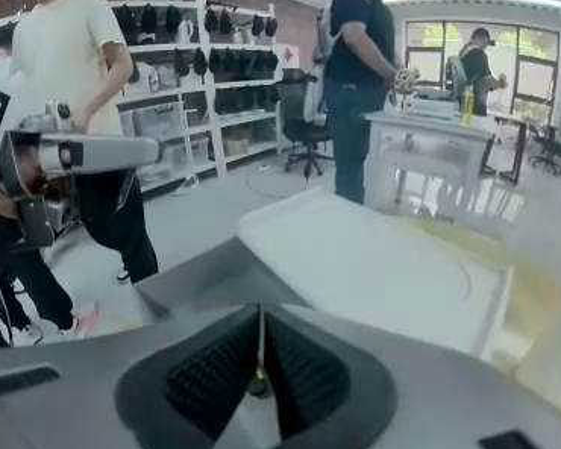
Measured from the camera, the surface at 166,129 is 1.94 m away.
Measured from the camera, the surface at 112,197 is 0.20 m away.
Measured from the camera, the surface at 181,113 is 1.91 m away.
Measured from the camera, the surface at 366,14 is 0.86 m away.
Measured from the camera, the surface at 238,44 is 2.11 m away.
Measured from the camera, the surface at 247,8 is 2.50 m away.
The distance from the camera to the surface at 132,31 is 1.34 m.
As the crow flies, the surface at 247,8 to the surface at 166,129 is 2.49 m.
